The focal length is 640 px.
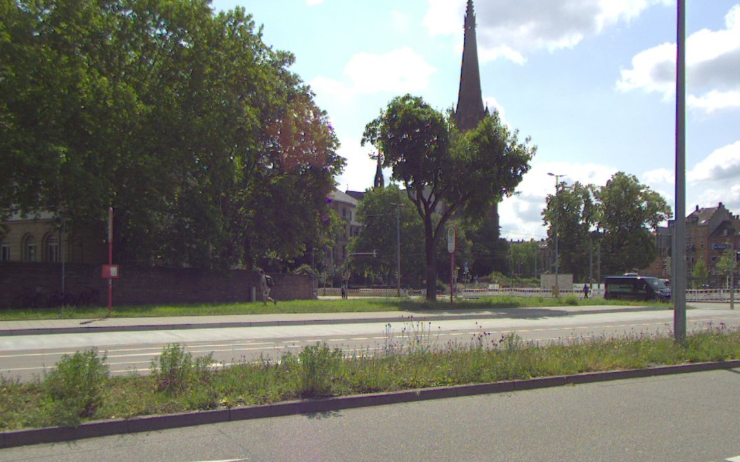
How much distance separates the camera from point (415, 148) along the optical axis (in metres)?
34.2

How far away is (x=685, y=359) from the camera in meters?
10.7

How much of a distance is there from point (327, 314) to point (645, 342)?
12534 millimetres

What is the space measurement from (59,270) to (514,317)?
23.2m

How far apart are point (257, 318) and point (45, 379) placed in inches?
566

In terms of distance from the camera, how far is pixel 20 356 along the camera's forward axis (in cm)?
1101

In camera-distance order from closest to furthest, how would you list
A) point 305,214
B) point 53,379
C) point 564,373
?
point 53,379
point 564,373
point 305,214

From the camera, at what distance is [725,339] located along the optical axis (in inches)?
480

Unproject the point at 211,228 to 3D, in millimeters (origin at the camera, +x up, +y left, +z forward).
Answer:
(164, 9489, 37377)

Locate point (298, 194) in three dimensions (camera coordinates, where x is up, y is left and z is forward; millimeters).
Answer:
(2510, 5168, 45491)

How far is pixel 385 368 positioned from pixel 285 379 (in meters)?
1.22

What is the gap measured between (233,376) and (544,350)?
5.03 meters

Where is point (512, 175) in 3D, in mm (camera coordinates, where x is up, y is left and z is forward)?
(2737, -7280, 33606)

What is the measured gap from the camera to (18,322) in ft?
55.5

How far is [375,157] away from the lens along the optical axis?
35.5 metres

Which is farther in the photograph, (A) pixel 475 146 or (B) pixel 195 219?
(B) pixel 195 219

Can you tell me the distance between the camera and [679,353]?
11460mm

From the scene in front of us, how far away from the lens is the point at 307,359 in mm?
6899

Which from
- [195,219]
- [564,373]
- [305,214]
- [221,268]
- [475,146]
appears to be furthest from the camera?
[305,214]

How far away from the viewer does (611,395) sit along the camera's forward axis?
7.82 m

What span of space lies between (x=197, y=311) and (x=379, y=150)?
17.7 m

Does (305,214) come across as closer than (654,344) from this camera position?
No

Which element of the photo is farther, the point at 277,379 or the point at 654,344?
the point at 654,344
